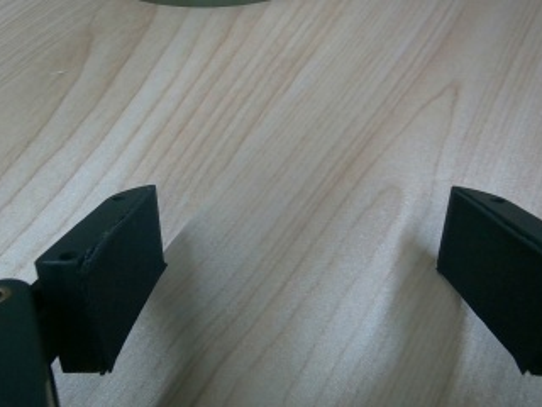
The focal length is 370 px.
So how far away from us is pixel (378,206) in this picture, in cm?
11.0 cm.
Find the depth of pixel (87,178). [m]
0.114 m.
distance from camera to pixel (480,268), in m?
0.076 m.
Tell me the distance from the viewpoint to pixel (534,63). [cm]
13.4 cm.
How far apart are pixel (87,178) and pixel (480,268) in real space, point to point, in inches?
4.3 in.
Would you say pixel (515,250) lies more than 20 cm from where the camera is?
No.
